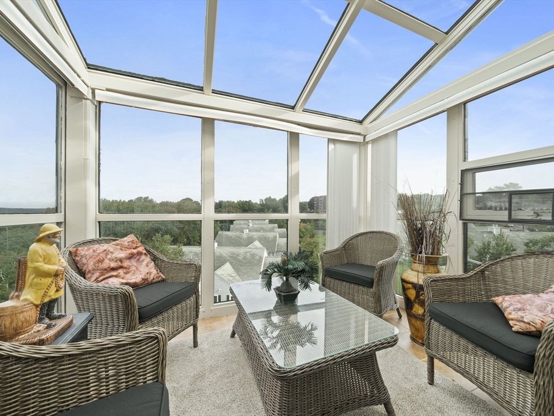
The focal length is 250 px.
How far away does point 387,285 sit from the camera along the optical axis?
8.05 feet

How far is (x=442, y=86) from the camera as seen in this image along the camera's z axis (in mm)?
2448

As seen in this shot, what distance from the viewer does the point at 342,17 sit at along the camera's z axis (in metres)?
2.11

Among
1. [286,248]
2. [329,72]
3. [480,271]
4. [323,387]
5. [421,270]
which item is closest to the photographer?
[323,387]

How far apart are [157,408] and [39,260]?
75 centimetres

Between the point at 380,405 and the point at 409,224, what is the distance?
4.78 ft

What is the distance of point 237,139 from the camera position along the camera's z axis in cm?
297

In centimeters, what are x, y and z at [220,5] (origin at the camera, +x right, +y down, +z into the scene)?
(-43, -157, 199)

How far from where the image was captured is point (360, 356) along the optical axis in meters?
1.23

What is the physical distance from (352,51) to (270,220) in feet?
6.42

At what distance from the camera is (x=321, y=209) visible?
10.9ft

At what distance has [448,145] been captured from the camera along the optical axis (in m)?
2.47

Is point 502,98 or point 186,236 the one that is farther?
point 186,236

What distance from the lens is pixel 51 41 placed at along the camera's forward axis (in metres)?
1.73

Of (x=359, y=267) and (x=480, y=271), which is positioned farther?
(x=359, y=267)

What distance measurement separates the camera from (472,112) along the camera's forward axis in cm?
228

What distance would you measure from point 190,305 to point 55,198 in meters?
1.45

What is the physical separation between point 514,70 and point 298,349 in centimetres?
248

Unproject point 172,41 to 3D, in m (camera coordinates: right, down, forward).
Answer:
(-0.90, -1.43, 2.22)

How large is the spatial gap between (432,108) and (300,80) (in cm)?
136

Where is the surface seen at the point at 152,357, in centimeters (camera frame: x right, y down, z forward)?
(-49, 60, 103)

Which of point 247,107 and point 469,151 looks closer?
point 469,151

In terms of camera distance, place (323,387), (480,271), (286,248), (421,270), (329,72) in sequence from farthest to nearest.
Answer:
(286,248) > (329,72) > (421,270) > (480,271) > (323,387)
